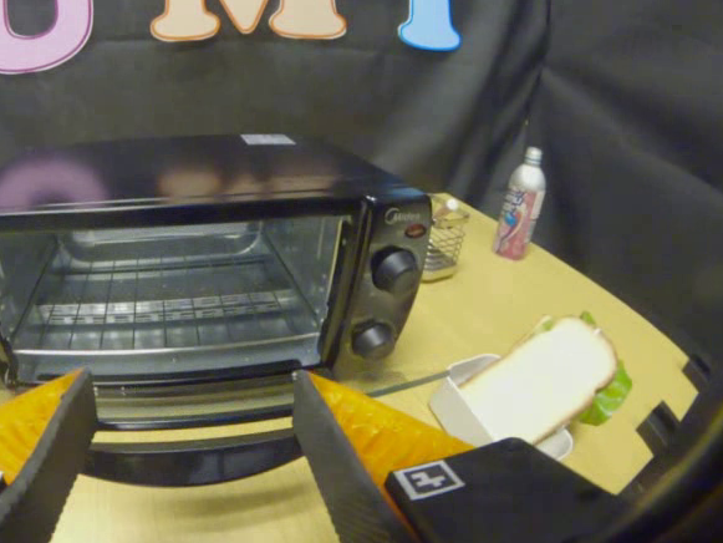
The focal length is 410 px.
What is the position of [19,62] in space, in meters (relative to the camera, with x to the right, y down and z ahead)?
(-0.535, -0.400, 0.409)

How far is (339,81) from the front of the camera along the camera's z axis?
717mm

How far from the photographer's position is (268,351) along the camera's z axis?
1.030ft

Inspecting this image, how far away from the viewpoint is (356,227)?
252 mm

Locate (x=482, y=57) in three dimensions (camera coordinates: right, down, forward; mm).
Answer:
(344, -544, 834)

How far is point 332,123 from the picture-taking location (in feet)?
2.496

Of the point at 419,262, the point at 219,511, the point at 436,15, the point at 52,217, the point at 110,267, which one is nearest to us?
the point at 52,217

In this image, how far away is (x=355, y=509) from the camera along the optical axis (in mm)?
84

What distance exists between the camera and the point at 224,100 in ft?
2.058

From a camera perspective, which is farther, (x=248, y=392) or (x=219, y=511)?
(x=248, y=392)

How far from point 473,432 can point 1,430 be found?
0.299 meters

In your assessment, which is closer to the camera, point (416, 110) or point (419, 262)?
point (419, 262)

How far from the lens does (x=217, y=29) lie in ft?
1.787

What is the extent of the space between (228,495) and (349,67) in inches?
31.10

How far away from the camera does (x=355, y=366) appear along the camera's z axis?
0.326 meters

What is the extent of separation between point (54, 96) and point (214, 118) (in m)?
0.296

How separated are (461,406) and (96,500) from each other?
0.878ft
